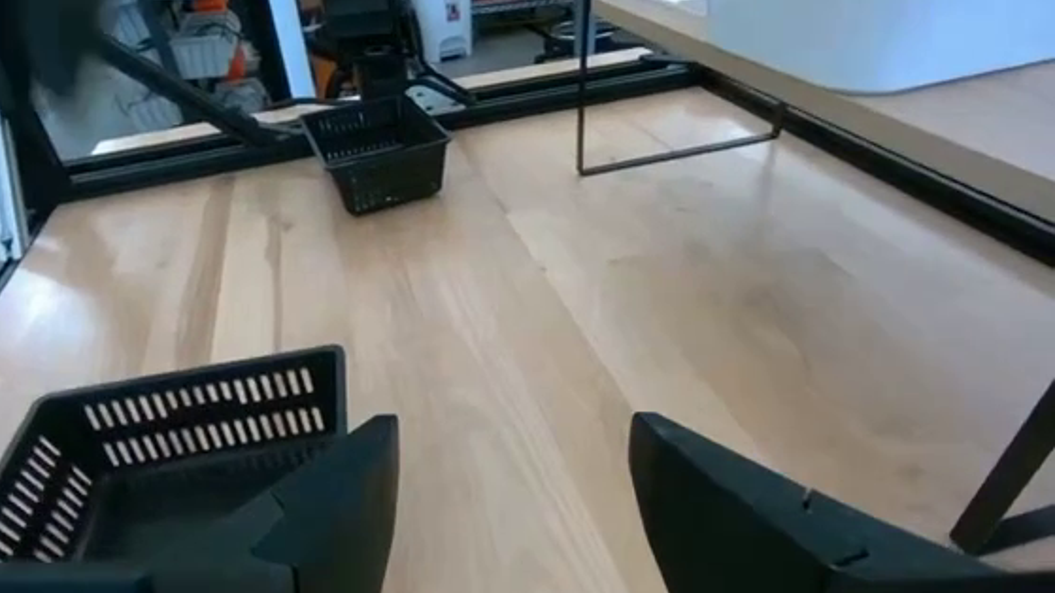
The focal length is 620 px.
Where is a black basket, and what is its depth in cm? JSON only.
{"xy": [389, 169], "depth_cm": 50.6}
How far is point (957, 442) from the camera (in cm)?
28.9
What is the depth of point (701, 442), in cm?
9.1
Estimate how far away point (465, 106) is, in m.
0.67
